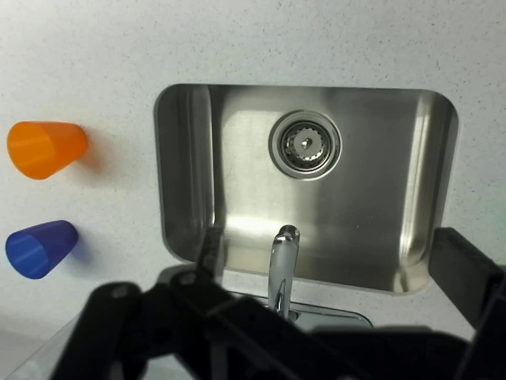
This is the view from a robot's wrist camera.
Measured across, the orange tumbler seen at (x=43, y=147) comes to 7 cm.
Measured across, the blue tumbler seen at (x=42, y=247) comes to 7 cm.
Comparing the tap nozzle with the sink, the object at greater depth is the sink.
